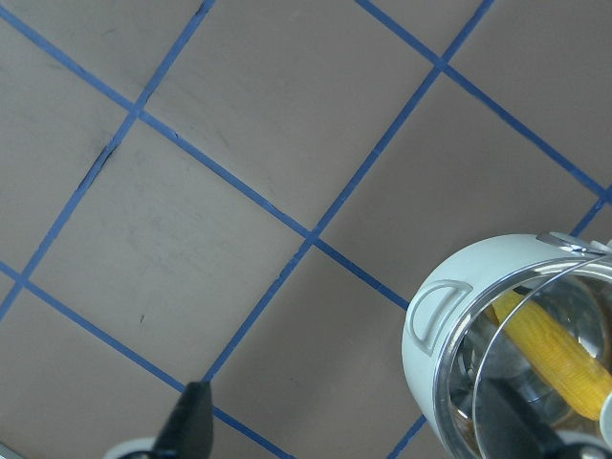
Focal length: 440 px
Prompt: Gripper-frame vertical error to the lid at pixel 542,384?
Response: down by 141 mm

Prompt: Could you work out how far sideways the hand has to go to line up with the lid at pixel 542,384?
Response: right by 239 mm

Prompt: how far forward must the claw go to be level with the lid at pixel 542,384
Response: 301 mm

